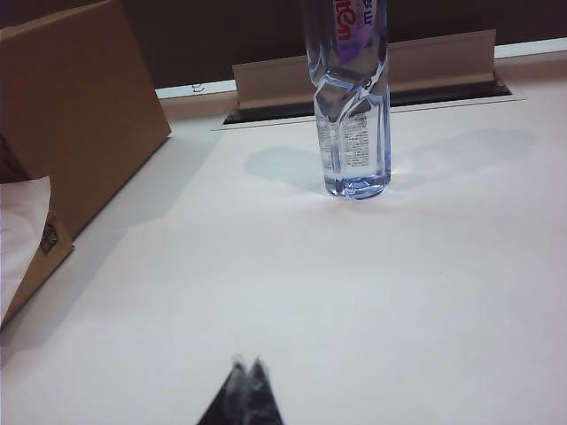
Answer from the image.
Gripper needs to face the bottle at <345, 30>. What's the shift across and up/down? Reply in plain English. Lining up the fingers on the bottle means moving them 4.3 centimetres right and 4.2 centimetres up.
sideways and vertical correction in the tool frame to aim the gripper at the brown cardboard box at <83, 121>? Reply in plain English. In the tool frame, pointing the fingers straight at the brown cardboard box at <83, 121> calls for a shift of 20.1 centimetres left and 5.3 centimetres down.
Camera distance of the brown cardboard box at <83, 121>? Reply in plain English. The brown cardboard box at <83, 121> sits 40.2 centimetres from the camera.
